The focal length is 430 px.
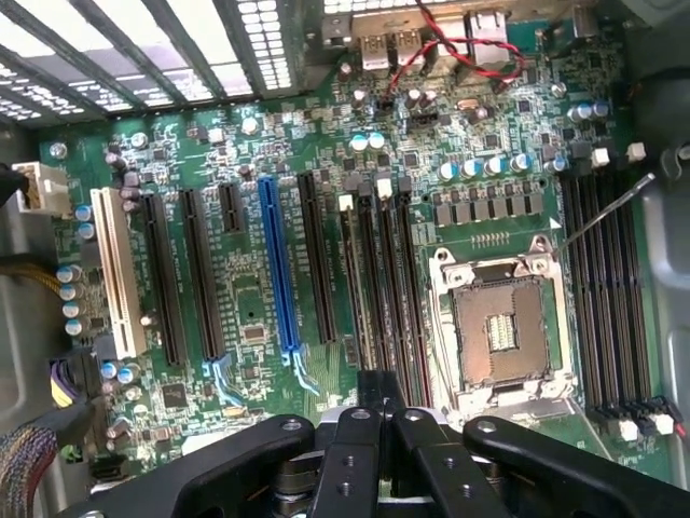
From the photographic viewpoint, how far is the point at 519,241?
23.5 centimetres

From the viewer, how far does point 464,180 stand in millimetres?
232

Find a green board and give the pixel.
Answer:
(270, 162)

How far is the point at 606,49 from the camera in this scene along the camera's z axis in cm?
23.5

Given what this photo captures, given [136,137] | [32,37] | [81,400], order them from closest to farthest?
1. [32,37]
2. [81,400]
3. [136,137]

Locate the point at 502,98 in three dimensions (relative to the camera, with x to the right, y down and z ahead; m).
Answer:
(0.087, -0.091, 0.232)

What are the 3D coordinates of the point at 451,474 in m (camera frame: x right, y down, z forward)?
(0.021, 0.040, 0.081)

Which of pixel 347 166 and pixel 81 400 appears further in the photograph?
pixel 347 166

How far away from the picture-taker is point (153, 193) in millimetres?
215

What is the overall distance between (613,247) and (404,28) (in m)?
0.165

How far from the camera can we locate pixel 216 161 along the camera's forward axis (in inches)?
8.88

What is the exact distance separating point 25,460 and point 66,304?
0.086 meters

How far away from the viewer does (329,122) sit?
0.228 metres

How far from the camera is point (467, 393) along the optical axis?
0.235m

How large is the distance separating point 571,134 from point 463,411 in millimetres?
165

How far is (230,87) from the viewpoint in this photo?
0.209 m

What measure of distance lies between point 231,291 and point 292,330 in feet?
0.131

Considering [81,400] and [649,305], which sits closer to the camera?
[81,400]
